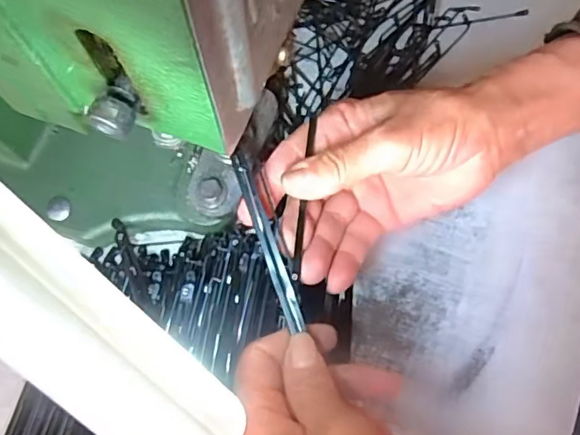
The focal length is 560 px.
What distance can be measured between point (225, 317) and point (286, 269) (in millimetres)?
60

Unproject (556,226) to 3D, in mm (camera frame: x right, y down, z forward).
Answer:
(158, 5, 333)

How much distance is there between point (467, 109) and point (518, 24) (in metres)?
0.147

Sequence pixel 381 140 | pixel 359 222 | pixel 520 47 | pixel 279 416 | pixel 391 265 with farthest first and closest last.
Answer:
pixel 520 47 > pixel 391 265 > pixel 359 222 > pixel 381 140 > pixel 279 416

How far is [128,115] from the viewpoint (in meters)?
0.161

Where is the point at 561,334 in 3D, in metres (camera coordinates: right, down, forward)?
(0.152, 0.066, 0.314)

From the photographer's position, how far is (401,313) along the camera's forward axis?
321 millimetres

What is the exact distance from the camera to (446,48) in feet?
1.201

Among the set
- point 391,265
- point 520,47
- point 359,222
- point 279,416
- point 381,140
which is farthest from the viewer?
point 520,47

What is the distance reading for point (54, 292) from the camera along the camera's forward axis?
0.103 m

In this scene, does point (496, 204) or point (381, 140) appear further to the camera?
point (496, 204)

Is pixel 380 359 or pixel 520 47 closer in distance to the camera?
pixel 380 359

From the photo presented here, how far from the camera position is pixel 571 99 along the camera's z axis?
0.293m

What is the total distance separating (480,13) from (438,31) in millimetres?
32

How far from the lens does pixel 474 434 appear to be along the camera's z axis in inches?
11.89

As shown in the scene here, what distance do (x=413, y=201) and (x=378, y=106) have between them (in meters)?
0.054

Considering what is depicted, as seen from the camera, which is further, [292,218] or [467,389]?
[467,389]

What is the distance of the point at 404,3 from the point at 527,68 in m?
0.117

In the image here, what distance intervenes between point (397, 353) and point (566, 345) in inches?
3.73

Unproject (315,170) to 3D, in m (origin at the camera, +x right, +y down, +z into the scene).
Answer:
(0.012, -0.023, 0.270)

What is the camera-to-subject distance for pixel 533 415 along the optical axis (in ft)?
0.994

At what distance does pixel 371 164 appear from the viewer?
0.865 ft

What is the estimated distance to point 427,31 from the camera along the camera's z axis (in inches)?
14.48
